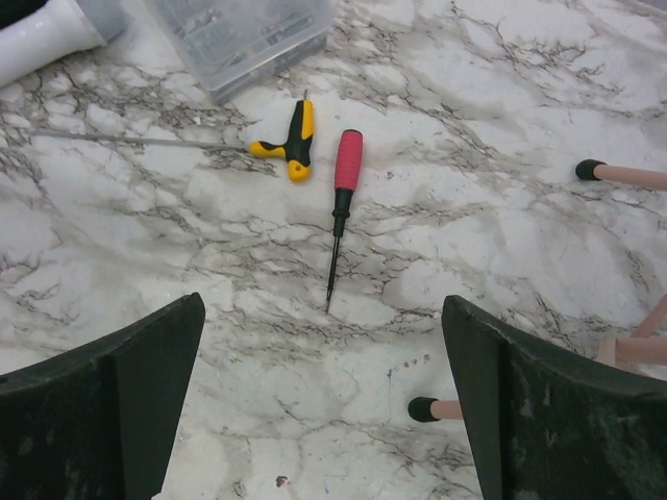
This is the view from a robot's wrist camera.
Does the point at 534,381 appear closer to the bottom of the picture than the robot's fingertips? yes
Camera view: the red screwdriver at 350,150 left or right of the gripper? right
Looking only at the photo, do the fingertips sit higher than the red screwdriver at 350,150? no
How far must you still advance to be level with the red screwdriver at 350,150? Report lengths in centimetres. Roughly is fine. approx. 22 cm
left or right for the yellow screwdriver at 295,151 left
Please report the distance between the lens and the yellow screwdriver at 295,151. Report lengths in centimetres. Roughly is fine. approx. 36 cm
